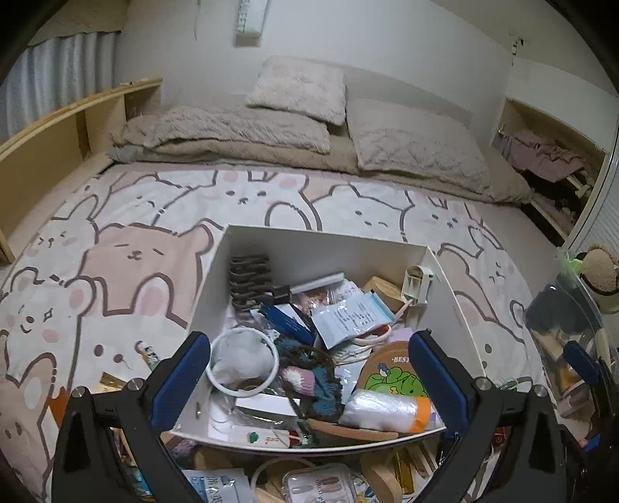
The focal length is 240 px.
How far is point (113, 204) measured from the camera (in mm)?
467

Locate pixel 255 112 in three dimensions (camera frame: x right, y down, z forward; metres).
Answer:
(-0.187, -0.551, 0.715)

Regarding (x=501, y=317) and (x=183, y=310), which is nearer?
(x=183, y=310)

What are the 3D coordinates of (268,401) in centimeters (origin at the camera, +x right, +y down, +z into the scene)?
(-3.9, 13.5, 20.8)

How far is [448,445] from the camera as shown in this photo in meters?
0.208

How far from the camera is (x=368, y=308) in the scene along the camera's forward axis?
12.06 inches

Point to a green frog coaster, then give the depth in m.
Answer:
[395, 381], 0.231 m

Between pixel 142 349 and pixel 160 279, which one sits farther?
pixel 160 279

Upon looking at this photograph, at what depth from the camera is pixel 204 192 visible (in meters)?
0.564

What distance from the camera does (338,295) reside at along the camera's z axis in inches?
13.39

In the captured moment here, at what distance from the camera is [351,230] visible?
53.5 cm

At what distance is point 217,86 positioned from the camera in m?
0.846

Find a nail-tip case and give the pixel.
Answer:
(321, 486)

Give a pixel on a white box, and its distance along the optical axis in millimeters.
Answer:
(310,248), 331 millimeters

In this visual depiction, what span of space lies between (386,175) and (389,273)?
56.8cm

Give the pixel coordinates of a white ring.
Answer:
[242,360]

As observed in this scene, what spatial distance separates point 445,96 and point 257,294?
1.371 meters

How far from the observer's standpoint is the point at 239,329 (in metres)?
0.256

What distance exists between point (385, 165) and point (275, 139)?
1.279 ft

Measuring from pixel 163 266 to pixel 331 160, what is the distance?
2.031ft

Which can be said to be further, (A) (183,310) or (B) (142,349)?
(A) (183,310)

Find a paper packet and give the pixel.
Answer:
(217, 488)
